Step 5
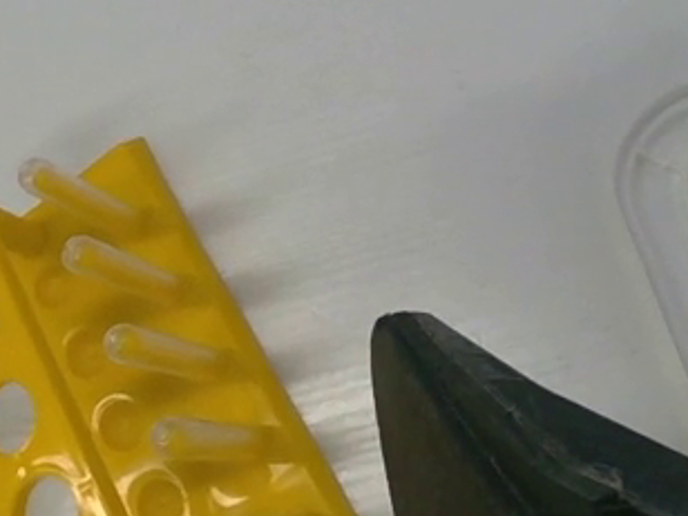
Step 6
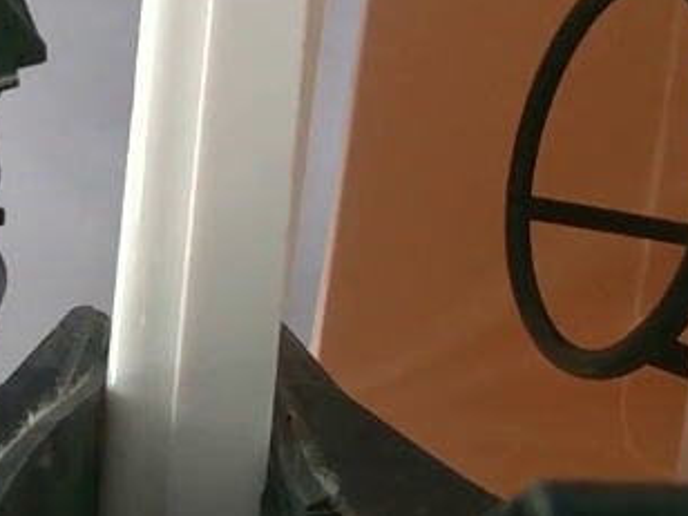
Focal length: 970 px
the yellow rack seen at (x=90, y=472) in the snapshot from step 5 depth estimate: 27.1 cm
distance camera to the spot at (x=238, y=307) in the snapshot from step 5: 36.4 cm
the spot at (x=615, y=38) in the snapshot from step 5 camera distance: 34.9 cm
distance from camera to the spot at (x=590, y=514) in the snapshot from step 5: 7.6 cm
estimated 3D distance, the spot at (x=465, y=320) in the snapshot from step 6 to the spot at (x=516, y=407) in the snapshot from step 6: 3.3 cm
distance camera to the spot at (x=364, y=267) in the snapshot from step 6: 31.9 cm
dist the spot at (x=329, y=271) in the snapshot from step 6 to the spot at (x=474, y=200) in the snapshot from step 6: 5.3 cm
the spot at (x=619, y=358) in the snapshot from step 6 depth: 18.0 cm
